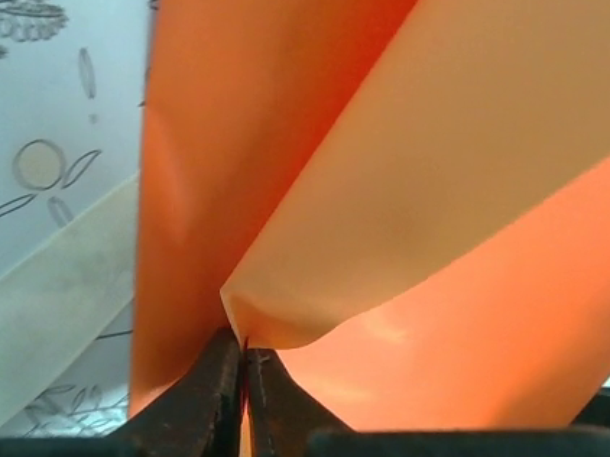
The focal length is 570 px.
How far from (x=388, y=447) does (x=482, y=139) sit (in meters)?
0.117

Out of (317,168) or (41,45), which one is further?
(317,168)

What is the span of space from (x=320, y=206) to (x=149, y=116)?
1.79 inches

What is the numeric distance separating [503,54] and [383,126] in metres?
0.029

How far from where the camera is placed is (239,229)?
0.136 metres

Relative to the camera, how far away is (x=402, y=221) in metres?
0.143

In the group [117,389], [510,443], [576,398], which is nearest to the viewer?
[510,443]

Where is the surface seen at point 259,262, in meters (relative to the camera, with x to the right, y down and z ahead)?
(-0.011, 0.008, 0.138)

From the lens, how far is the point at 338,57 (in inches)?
5.24

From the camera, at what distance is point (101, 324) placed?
4.70 inches

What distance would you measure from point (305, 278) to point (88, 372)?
57 millimetres

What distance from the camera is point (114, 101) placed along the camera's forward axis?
10.6cm

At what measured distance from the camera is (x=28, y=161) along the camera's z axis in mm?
97

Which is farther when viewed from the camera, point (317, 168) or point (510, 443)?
point (317, 168)

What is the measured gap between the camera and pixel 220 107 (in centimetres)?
12.2

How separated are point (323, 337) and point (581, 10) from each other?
0.102m

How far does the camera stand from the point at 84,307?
0.377ft

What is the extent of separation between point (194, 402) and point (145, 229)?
4.4 centimetres

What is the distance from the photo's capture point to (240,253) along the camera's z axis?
0.139m

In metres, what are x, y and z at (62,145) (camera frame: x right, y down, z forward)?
(-0.044, -0.015, 0.101)

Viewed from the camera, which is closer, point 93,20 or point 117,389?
point 93,20

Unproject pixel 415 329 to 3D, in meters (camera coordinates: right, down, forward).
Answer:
(0.037, 0.034, 0.193)

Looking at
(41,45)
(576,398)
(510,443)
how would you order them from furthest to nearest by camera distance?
(576,398)
(41,45)
(510,443)
